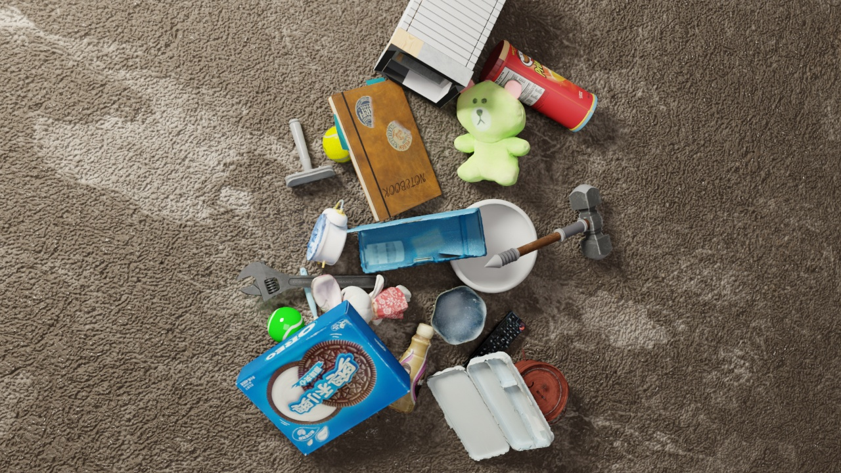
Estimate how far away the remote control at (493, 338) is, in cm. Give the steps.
Edges: (513, 312), (464, 367)
Actual size across the view ~ 14.5 cm
Size in the image = sqrt((513 - 464)**2 + (367 - 312)**2) = 74 px
Focal length ~ 600 px
Distance from the camera = focal length * actual size / size in the image = 600 * 14.5 / 74 = 117.6 cm
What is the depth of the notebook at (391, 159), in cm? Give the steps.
Edges: (362, 86), (409, 209)
Actual size across the view ~ 23.8 cm
Size in the image = sqrt((409 - 362)**2 + (209 - 86)**2) = 132 px
Distance from the camera = focal length * actual size / size in the image = 600 * 23.8 / 132 = 108.2 cm
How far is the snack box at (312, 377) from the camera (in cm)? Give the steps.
Edges: (268, 417), (382, 342)
Actual size across the view ~ 24.1 cm
Size in the image = sqrt((382 - 268)**2 + (417 - 342)**2) = 136 px
Distance from the camera = focal length * actual size / size in the image = 600 * 24.1 / 136 = 106.3 cm
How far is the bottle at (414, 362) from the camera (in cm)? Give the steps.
Edges: (422, 323), (401, 412)
Actual size across the view ~ 17.4 cm
Size in the image = sqrt((422 - 401)**2 + (412 - 323)**2) = 91 px
Distance from the camera = focal length * actual size / size in the image = 600 * 17.4 / 91 = 114.7 cm
